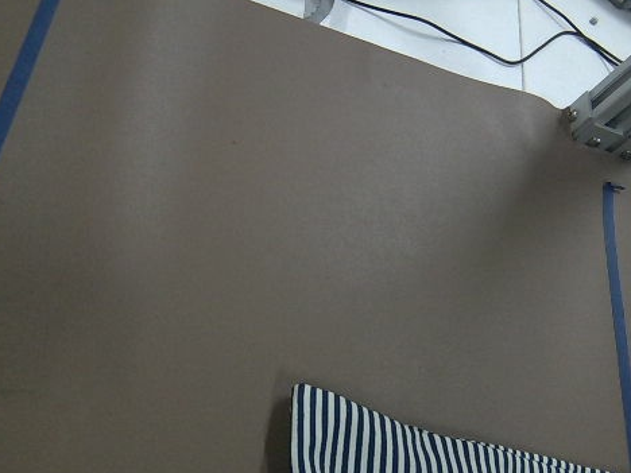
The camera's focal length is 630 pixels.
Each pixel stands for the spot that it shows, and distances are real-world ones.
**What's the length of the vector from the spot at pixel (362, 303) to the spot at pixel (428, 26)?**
39.6 centimeters

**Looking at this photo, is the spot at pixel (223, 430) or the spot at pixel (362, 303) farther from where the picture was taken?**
The spot at pixel (362, 303)

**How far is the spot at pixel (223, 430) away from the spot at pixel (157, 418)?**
3.3 centimeters

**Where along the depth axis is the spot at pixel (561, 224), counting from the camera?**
44.3 centimeters

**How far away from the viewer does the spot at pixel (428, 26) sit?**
65.4 centimeters

